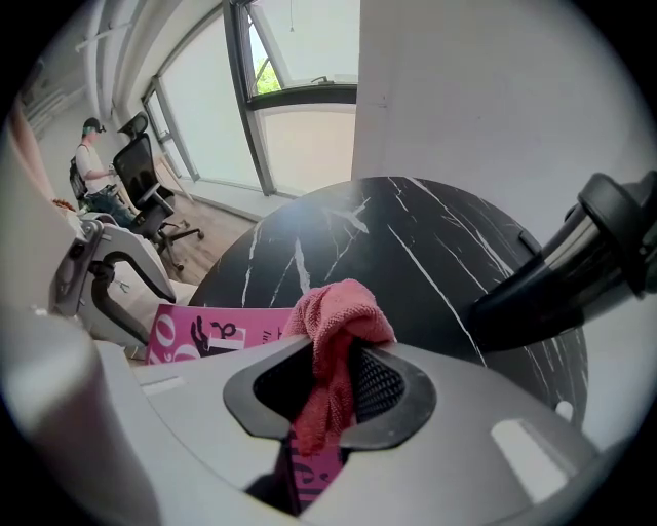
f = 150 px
**Question:** Which one is more in the foreground, the cloth located at (338, 307) or pixel (420, 227)?
**Answer:** cloth located at (338, 307)

**Question:** Tell me: pixel (253, 336) or pixel (322, 320), which is nearer the camera?
**Answer:** pixel (322, 320)

**Question:** Pixel (457, 322) is how far from the camera? (Unit: cm) Leave out the unit.
**Answer:** 14.2

**Question:** how far is the cloth located at (338, 307) from pixel (351, 223) in real life
(Unit: cm) Leave out the unit.
**Answer:** 17.3

**Question:** What's the depth to pixel (373, 359)? (Unit: cm) Leave out the unit.
**Answer:** 7.2

